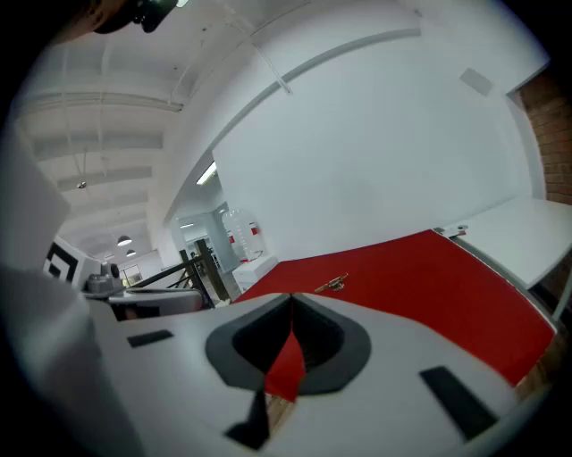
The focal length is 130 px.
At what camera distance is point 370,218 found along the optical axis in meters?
0.76

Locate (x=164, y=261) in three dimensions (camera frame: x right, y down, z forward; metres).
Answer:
(-4.291, 1.125, 3.609)

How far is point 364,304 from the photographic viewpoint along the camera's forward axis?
1.293 feet

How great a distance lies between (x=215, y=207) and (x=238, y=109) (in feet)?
14.11

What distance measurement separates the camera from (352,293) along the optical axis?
0.48m

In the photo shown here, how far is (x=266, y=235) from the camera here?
1192 millimetres

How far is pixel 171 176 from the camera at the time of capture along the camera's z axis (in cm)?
202.0

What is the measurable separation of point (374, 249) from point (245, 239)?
36.47 inches

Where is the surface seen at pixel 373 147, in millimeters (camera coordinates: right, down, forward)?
(500, -478, 648)

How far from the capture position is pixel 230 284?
3501 millimetres

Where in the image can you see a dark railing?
(191, 267)

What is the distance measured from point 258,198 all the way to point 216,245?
449.4 centimetres

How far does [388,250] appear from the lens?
63.4 centimetres

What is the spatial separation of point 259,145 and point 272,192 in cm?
42.6

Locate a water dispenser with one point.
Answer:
[241,245]

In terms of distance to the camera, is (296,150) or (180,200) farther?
(180,200)

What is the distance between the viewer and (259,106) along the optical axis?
0.92 metres

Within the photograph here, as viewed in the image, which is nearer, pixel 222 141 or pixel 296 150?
pixel 296 150

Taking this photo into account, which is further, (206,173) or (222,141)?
(206,173)
